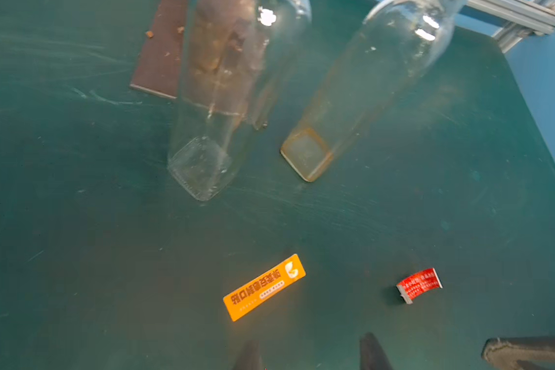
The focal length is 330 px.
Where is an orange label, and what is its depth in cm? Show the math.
Pixel: (257, 292)
Endpoints: (227, 310), (300, 263)
Apparent span = √((300 - 227)² + (310 - 263)²) = 87 px
True span ≈ 7.5 cm
Distance from the camera = focal length × true span / apparent span = 330 × 7.5 / 87 = 28.4 cm
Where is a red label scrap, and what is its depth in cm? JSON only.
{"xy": [416, 284], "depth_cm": 35.4}
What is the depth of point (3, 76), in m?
0.279
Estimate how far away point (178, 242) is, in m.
0.282
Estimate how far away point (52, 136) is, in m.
0.275
